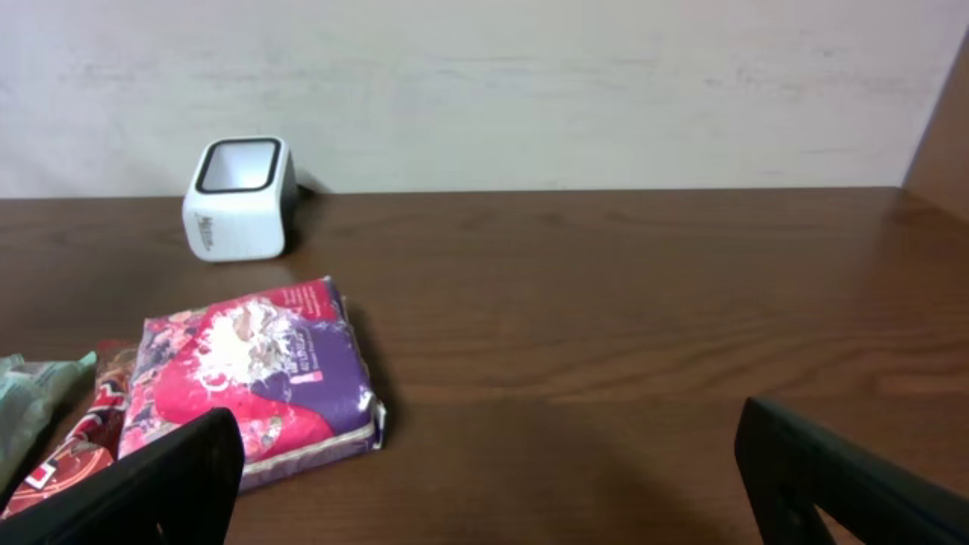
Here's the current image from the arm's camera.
L/R of the small white box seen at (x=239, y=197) w.r.t. gripper: left
the pink-and-purple packet left or right of hand: left
end effector to the small white box axial (inches): 14.2
the pink-and-purple packet observed depth (inches): 10.5
